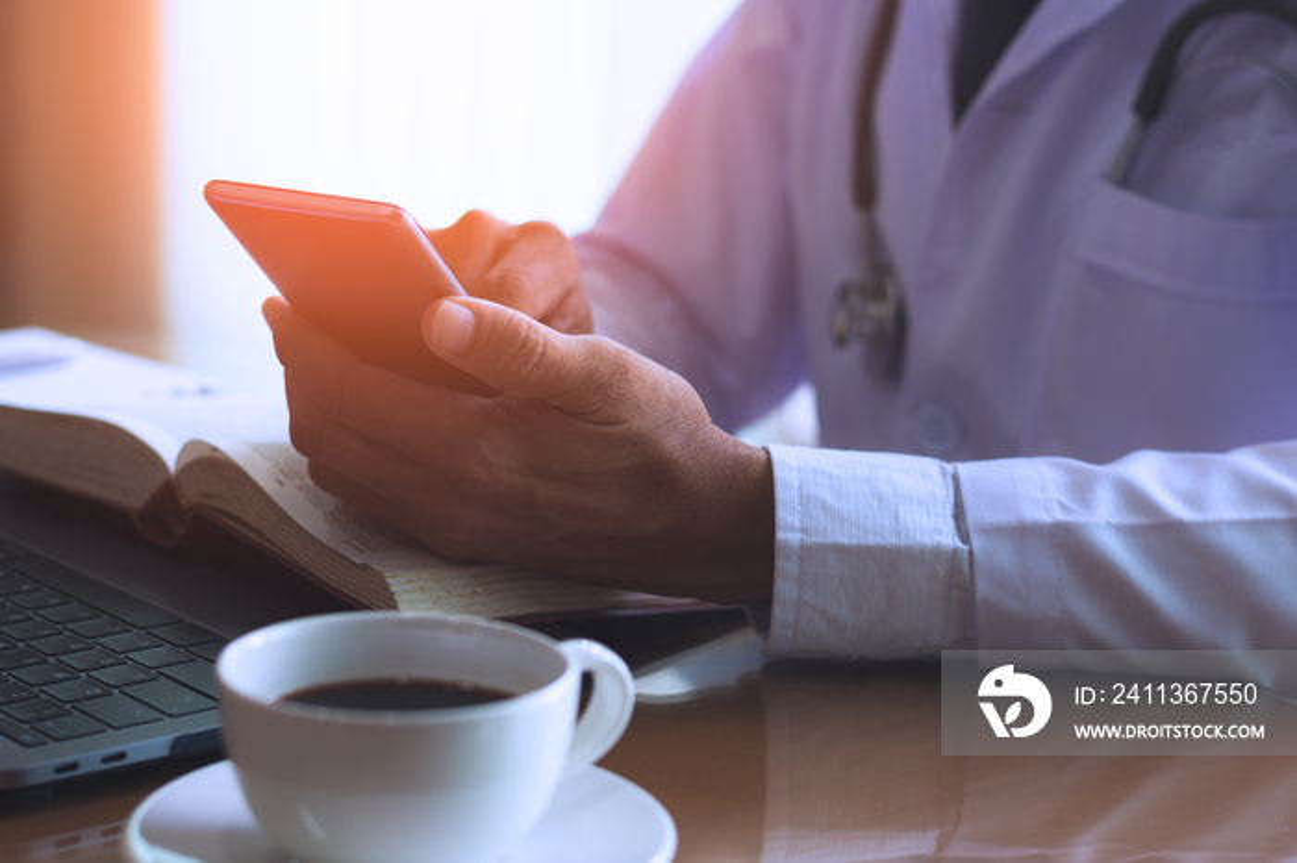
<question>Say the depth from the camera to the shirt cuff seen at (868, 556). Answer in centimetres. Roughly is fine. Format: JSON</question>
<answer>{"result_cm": 79}</answer>
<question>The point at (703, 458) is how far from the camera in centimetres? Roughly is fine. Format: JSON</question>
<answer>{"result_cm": 78}</answer>
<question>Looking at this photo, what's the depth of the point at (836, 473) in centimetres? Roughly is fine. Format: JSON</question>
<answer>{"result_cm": 80}</answer>
